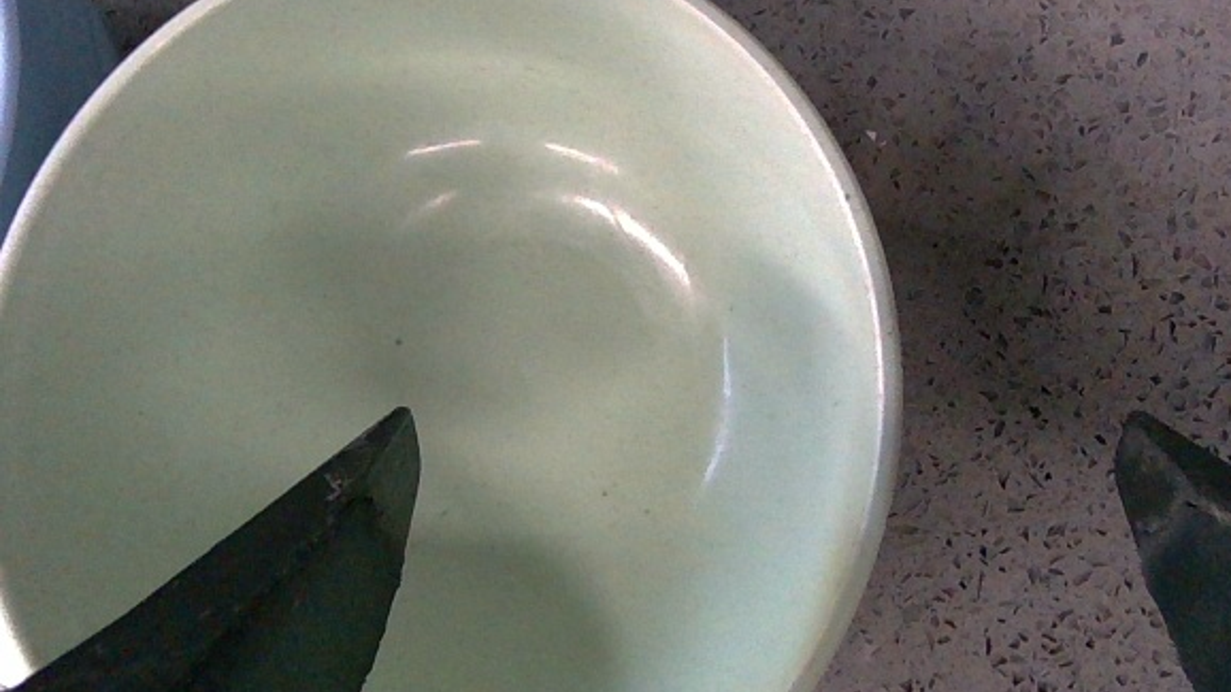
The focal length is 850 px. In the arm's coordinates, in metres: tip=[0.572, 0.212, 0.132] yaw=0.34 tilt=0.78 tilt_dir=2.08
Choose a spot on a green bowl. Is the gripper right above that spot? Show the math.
Green bowl: at (465, 173)
Going straight down, the gripper lands at: (770, 438)
Error right in the picture ≈ -0.060 m
Error up in the picture ≈ 0.051 m
Picture right, in the arm's axes = (cos(yaw), sin(yaw)) = (cos(0.34), sin(0.34)) = (0.943, 0.333)
Picture up, in the arm's axes = (-sin(yaw), cos(yaw)) = (-0.333, 0.943)
Move = error right × picture right + error up × picture up = -0.060 × (0.943, 0.333) + 0.051 × (-0.333, 0.943) = (-0.074, 0.028) m
Target = tip + move = (0.572, 0.212) + (-0.074, 0.028) = (0.498, 0.240) m
Distance to move = √((-0.074)² + 0.028²) = 0.079 m
Lined up (within 0.02 m)? 0.079 ≥ 0.02, so no
